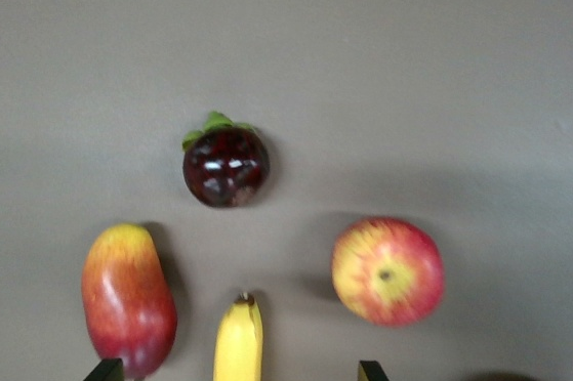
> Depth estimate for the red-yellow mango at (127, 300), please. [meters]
0.281 meters.
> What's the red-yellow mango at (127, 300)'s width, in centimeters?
6.3 centimeters.
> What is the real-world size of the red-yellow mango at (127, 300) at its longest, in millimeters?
113 millimeters.
